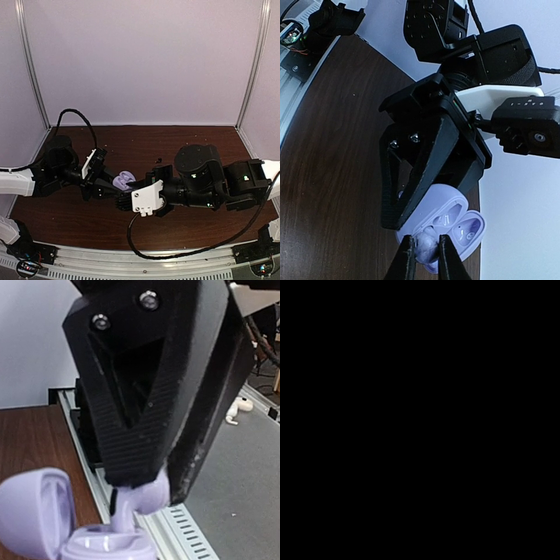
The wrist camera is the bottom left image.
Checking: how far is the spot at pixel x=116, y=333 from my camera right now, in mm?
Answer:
Approx. 114 millimetres
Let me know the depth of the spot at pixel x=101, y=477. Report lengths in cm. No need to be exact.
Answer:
Approx. 50 centimetres
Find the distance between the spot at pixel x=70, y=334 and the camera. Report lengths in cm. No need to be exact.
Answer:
Approx. 12 centimetres
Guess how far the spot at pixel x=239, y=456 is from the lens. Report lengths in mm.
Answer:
Approx. 595 millimetres
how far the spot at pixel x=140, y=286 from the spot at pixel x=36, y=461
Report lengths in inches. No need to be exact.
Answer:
Approx. 18 inches
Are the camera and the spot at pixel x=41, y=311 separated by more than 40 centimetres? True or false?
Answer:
True
